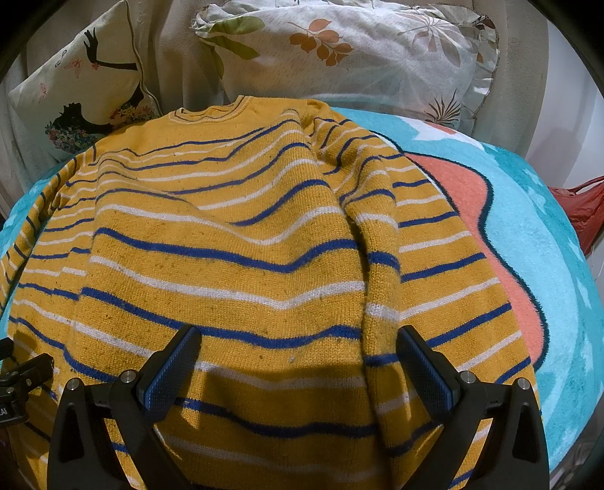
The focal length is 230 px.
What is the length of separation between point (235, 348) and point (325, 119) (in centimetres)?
23.7

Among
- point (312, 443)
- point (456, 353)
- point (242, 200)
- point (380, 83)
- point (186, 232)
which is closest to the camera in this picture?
point (312, 443)

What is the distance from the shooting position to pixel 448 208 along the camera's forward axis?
0.16m

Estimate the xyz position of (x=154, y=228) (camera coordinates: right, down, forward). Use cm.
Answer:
(-8.7, -1.8, 12.1)

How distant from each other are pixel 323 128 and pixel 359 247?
0.15 metres

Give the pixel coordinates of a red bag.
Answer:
(585, 211)

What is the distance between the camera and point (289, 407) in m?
0.08

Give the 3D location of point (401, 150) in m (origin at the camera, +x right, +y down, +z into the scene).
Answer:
(0.115, -0.122, 0.228)

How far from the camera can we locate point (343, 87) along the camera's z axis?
265mm

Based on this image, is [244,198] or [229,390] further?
[244,198]

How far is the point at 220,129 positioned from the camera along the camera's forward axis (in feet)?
0.75

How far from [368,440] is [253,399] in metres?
0.05

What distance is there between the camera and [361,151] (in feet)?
0.50

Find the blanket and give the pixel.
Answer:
[529,234]

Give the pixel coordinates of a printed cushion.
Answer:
(83, 87)

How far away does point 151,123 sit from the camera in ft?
0.88

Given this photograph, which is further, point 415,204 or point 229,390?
point 415,204

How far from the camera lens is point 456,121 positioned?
28.9cm

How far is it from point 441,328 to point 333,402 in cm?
7.3

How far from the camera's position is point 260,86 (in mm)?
273
